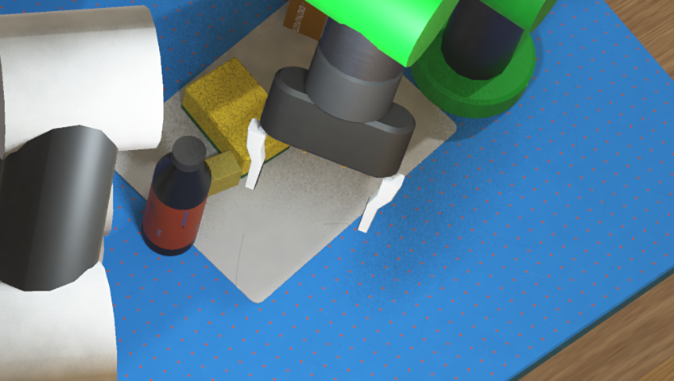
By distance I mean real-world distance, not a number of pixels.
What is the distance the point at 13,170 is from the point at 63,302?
0.356 feet

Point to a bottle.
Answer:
(177, 198)

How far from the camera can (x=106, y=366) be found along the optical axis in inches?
83.53

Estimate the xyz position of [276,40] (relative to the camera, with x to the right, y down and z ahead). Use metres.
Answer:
(-0.058, -0.146, 2.766)

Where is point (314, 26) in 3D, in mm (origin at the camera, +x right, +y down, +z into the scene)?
(-22, -159, 2753)

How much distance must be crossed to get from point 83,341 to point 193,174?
434 mm

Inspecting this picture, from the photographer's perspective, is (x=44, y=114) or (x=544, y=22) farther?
(x=544, y=22)

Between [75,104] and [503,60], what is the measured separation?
695mm

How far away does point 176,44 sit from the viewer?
2.747 meters

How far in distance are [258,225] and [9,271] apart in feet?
1.885

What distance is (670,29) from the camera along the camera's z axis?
3.802 metres

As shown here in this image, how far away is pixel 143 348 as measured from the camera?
2.599 m

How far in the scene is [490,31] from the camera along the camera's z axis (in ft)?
8.724

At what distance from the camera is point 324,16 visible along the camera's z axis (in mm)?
2731

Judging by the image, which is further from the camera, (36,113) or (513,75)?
(513,75)

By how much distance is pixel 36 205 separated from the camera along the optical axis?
212.6 cm

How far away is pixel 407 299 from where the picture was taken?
266.5cm

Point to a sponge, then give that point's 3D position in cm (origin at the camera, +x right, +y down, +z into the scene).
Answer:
(229, 110), at (-10.1, -7.5, 267.6)
